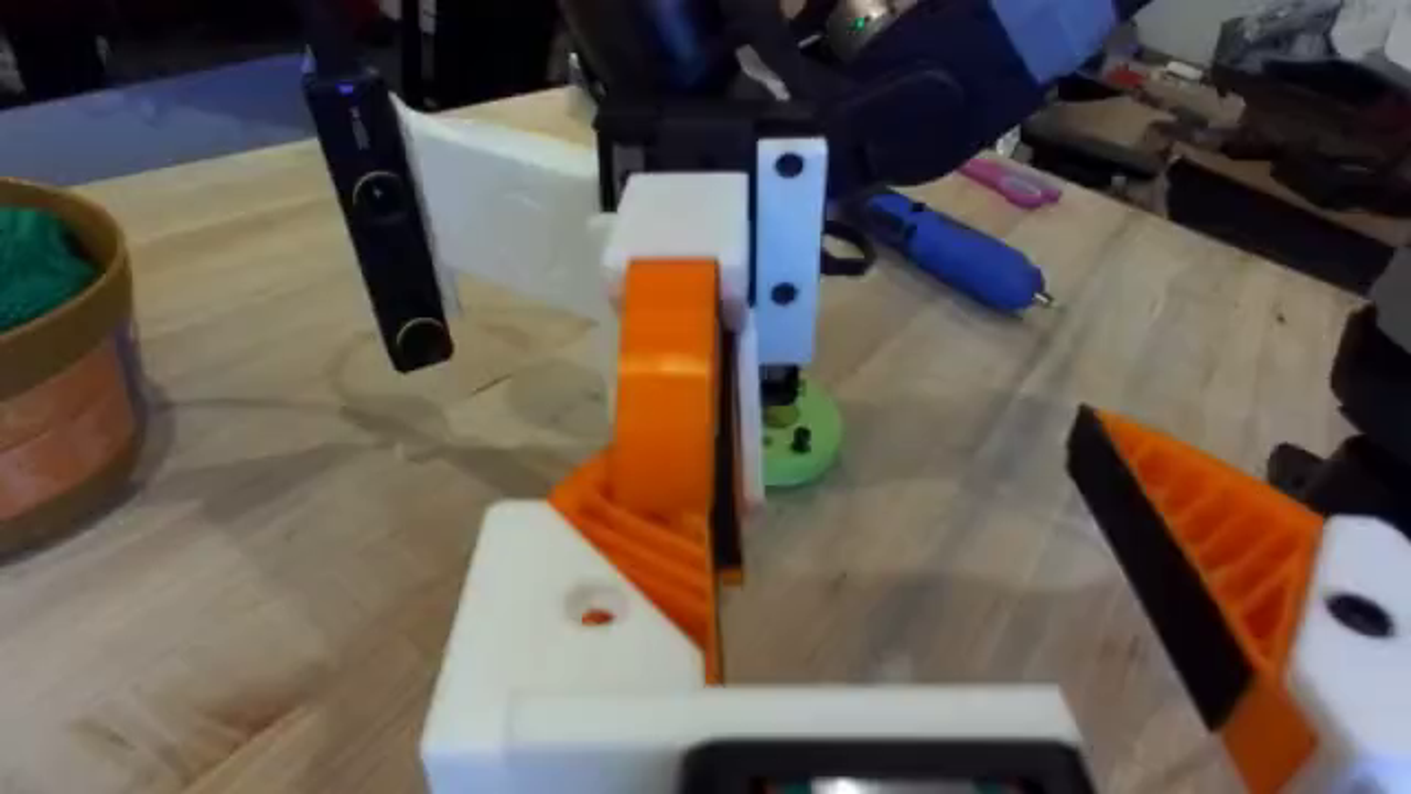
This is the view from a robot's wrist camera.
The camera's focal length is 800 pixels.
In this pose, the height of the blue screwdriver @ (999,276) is 0.04 metres.
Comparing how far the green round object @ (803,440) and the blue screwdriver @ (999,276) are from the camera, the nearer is the green round object.
